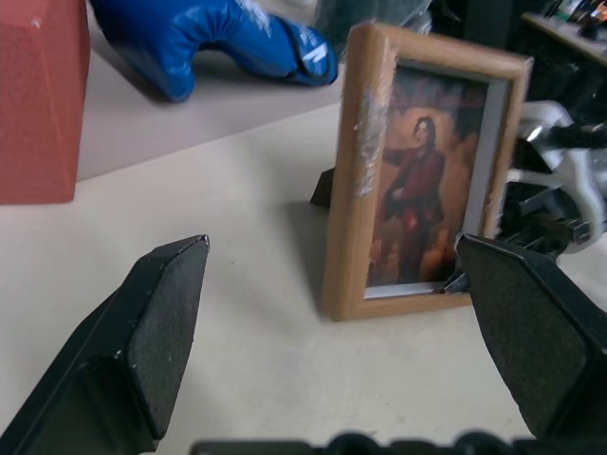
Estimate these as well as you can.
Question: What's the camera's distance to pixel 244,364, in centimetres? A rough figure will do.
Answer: ~19 cm

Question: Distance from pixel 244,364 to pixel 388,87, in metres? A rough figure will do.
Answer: ~0.16 m

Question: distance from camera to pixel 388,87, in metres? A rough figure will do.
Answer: ~0.19 m

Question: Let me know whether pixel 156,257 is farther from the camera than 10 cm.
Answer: no

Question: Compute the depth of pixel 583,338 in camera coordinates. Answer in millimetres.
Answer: ~61 mm

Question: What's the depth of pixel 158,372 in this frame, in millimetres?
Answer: ~69 mm

